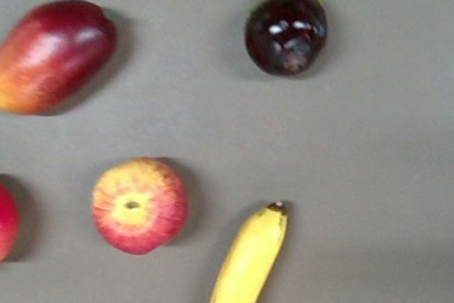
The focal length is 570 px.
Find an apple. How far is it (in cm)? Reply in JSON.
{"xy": [140, 195], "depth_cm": 42.0}
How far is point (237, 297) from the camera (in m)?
0.448
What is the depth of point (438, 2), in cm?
42.6
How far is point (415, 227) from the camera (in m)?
0.459
